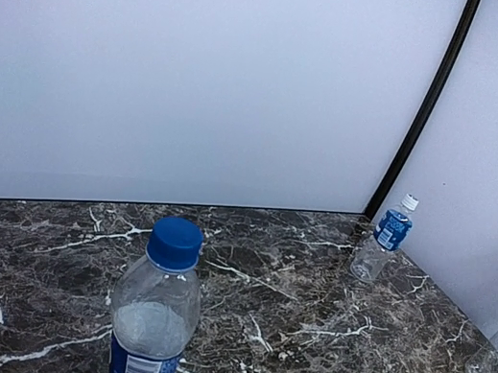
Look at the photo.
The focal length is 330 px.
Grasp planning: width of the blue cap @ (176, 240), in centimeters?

About 2.9 cm across.

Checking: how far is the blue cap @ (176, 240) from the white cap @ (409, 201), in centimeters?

55.5 cm

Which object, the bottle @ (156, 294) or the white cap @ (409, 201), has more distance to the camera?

The white cap is the farther one.

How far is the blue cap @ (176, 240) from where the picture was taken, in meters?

I'd estimate 0.180 m.

